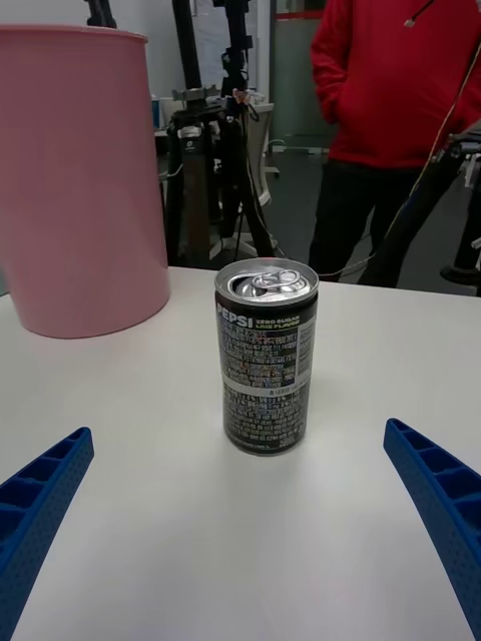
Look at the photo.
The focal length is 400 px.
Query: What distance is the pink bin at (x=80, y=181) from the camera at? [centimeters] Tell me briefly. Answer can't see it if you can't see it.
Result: 27.9 cm from the camera.
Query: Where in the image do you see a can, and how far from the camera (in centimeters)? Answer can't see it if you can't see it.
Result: (x=266, y=371), 19.5 cm
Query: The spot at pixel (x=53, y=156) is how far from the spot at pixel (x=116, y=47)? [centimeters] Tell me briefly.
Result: Approximately 8.4 cm.
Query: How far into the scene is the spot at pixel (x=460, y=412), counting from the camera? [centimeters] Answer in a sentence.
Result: The camera is 25.4 cm from the spot at pixel (x=460, y=412).
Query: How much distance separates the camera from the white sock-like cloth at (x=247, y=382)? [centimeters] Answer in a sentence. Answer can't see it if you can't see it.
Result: can't see it
